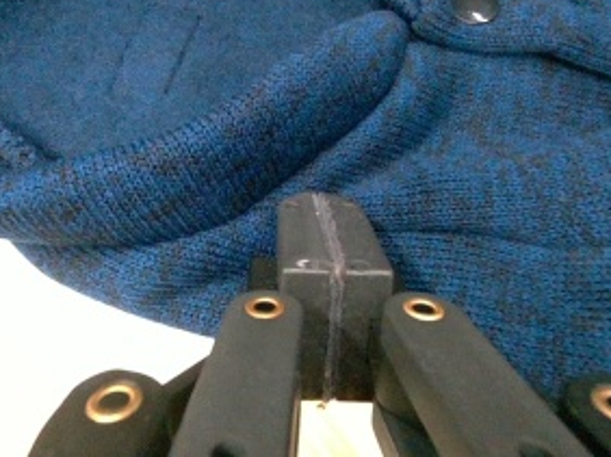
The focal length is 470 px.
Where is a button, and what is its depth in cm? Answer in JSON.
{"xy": [473, 5], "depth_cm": 13.6}
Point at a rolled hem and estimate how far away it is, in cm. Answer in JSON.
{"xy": [167, 183], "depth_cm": 10.1}
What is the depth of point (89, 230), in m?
0.103
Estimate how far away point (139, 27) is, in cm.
16.2
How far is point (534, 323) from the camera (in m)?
0.089
